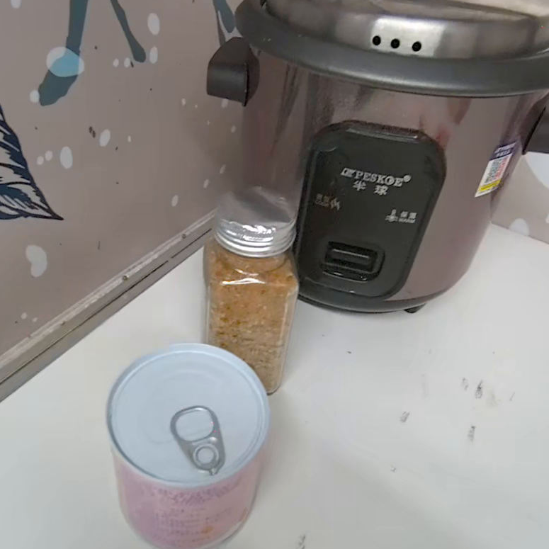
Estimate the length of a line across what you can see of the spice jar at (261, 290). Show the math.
Actual size: about 4.7 cm
Opposite edges: (206, 292), (297, 289)
Apparent size = sqrt((297 - 206)^2 + (292 - 289)^2) = 91 px
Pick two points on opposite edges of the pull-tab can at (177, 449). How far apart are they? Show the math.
Actual size: about 6.6 cm
Opposite edges: (115, 459), (267, 435)
Apparent size = sqrt((267 - 115)^2 + (459 - 435)^2) = 154 px
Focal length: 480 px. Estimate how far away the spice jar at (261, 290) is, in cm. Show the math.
Distance = focal length * actual size / apparent size = 480 * 4.7 / 91 = 24.8 cm
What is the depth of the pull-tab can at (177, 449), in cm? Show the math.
Distance = focal length * actual size / apparent size = 480 * 6.6 / 154 = 20.6 cm
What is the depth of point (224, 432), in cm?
21.1
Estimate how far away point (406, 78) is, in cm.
22.6
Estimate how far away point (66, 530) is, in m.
0.237
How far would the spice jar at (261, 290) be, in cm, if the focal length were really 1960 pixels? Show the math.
Distance = focal length * actual size / apparent size = 1960 * 4.7 / 91 = 101.2 cm
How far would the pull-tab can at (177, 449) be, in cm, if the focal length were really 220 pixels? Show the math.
Distance = focal length * actual size / apparent size = 220 * 6.6 / 154 = 9.4 cm
